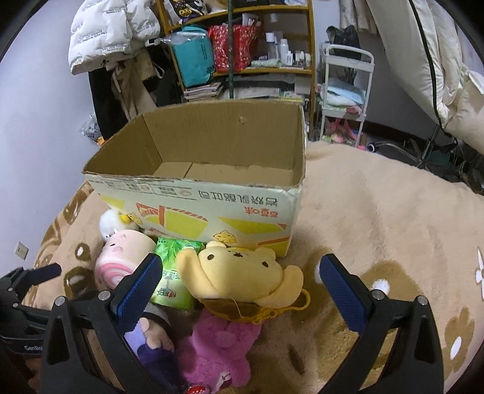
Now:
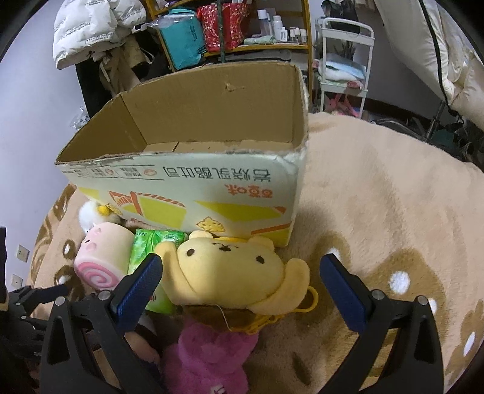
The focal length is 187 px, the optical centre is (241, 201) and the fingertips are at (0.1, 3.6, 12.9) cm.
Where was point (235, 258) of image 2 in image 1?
[246, 262]
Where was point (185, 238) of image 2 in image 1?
[202, 247]
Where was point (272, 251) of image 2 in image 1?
[274, 259]
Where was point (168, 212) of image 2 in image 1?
[190, 224]
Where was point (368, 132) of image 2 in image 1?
[360, 159]
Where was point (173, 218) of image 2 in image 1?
[192, 230]
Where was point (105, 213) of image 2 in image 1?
[126, 221]
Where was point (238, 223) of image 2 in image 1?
[249, 236]
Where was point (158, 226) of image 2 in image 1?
[175, 236]
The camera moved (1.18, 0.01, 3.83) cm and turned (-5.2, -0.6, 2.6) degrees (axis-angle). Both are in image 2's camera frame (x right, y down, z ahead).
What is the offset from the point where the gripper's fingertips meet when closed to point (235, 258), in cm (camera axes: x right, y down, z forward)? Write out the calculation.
Same point in image 1: (246, 262)
Lens distortion: small
With the camera's turn undone = (246, 262) rotated by (5.2, 0.6, -2.6) degrees = (250, 243)
Parallax in x = 250 - 235 = 15 px
Pixels from centre = 250 - 241 = 9 px
Depth = (focal length · move right - pixels from centre · move ahead) / parallax = (187 · 1.18 - 9 · 3.83) / 15 = (220.66 - 34.47) / 15 = 186.19 / 15 = 12.4 cm
Right of the camera = (x - centre x) · depth / focal length = (235 - 241) · 12.4 / 187 = -0.4 cm
Down from the camera = (y - centre y) · depth / focal length = (258 - 201) · 12.4 / 187 = 3.8 cm
Offset = (right, down, depth) - fingertips = (-0.4, 3.8, 12.4) - (0.1, 3.6, 12.9) = (-0.5, 0.2, -0.5) cm
Between the fingers? yes
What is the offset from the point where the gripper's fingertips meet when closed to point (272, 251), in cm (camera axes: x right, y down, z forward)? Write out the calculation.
Same point in image 1: (274, 259)
Lens distortion: too large to triangulate
Estimated depth ≈ 13.5 cm
Right of the camera = (x - centre x) · depth / focal length = (272 - 241) · 13.5 / 187 = 2.2 cm
Down from the camera = (y - centre y) · depth / focal length = (251 - 201) · 13.5 / 187 = 3.6 cm
Offset = (right, down, depth) - fingertips = (2.2, 3.6, 13.5) - (0.1, 3.6, 12.9) = (2.1, 0.0, 0.6) cm
Between the fingers? maybe
